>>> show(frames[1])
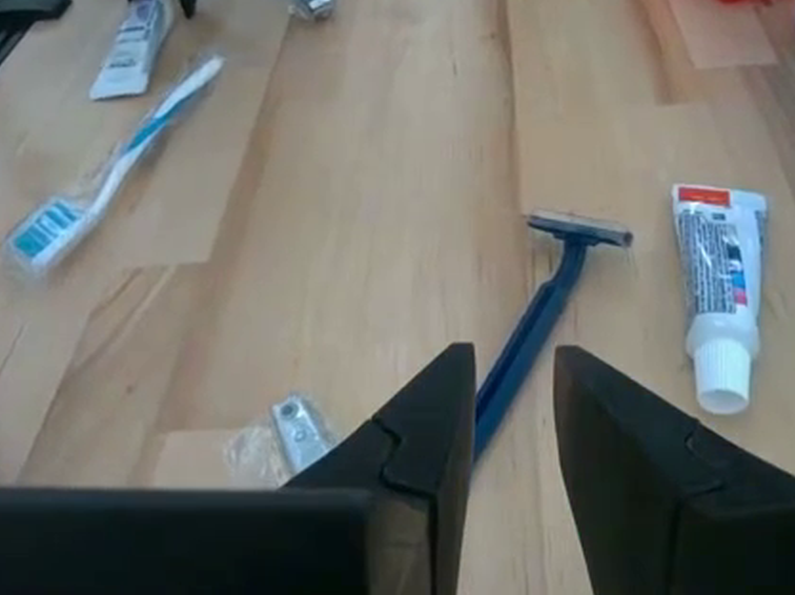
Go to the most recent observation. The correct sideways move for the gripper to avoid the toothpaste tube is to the left.
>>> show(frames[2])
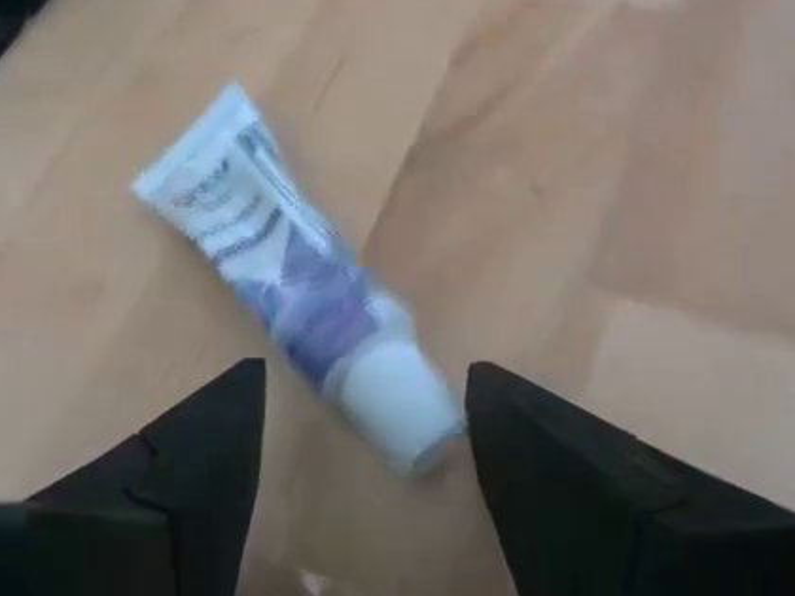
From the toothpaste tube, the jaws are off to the right as seen in the photo.
